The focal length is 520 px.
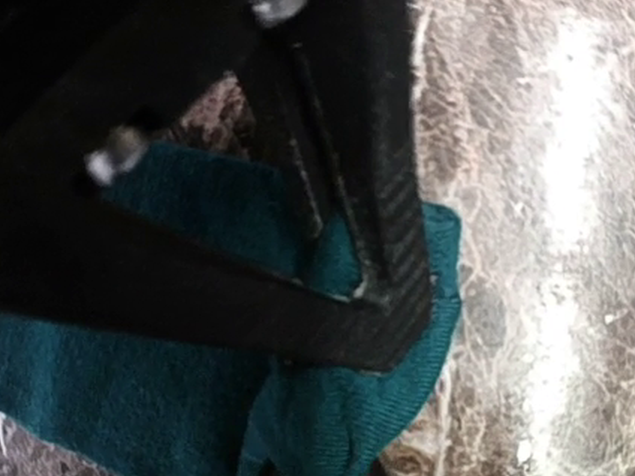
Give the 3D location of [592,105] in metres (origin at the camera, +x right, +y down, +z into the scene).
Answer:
(0.061, -0.028, 0.100)

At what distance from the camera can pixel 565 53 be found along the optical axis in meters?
0.102

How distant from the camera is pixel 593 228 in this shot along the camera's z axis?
100 millimetres

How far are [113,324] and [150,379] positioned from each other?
2.79 inches

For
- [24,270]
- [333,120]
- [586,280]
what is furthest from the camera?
[586,280]

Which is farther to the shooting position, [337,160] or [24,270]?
[337,160]

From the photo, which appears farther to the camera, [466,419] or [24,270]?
[466,419]

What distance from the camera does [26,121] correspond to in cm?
3.2

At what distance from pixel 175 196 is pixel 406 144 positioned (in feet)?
0.202

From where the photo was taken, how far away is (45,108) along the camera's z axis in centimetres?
3.3

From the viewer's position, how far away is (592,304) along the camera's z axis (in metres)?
0.099

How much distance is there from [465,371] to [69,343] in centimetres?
9.2

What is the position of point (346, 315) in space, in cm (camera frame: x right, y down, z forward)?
(0.4, 1.1, 7.5)

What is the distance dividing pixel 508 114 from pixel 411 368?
2.25 inches

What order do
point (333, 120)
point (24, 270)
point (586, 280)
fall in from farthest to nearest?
1. point (586, 280)
2. point (333, 120)
3. point (24, 270)

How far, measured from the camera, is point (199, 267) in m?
0.053

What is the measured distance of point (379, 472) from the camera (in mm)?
80

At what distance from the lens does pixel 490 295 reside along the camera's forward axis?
10.4cm

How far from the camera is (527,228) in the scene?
10.3 cm

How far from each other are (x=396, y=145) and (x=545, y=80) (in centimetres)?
5.8

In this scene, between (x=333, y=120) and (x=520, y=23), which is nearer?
(x=333, y=120)

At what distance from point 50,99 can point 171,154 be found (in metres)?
0.081

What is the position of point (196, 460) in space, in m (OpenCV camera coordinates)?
(-0.027, 0.051, 0.107)
